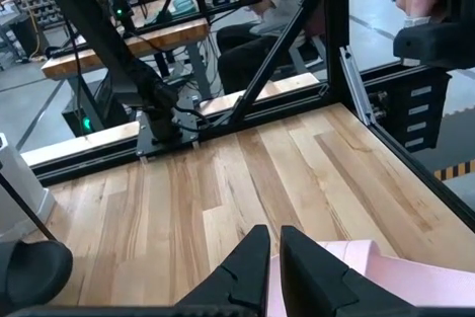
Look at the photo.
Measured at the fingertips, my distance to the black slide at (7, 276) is 38.3 centimeters.
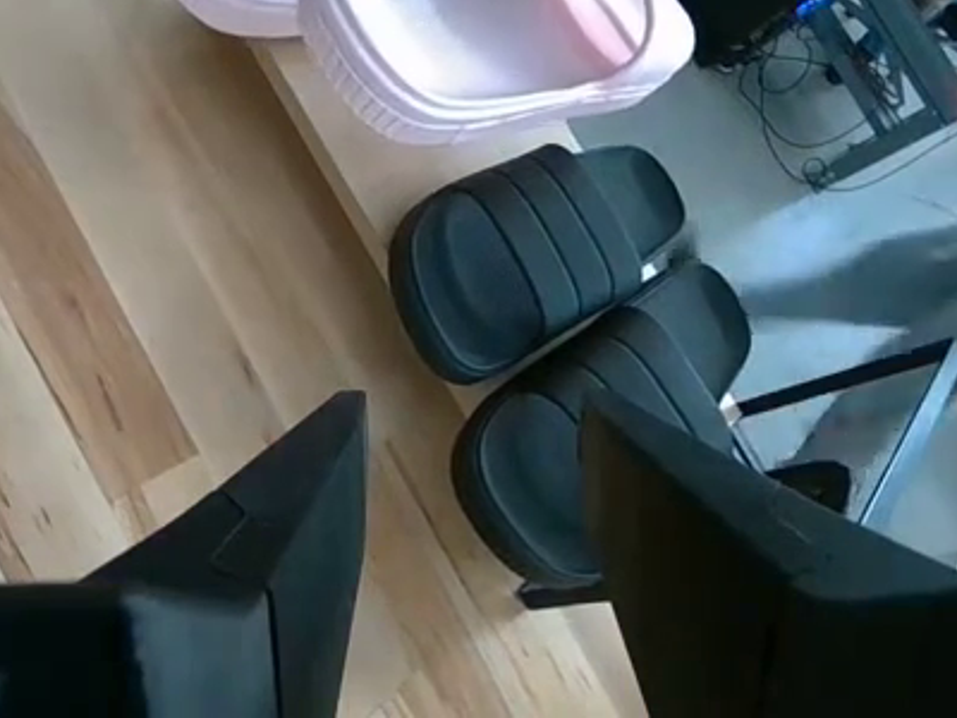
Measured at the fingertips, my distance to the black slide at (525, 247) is 26.7 centimeters.
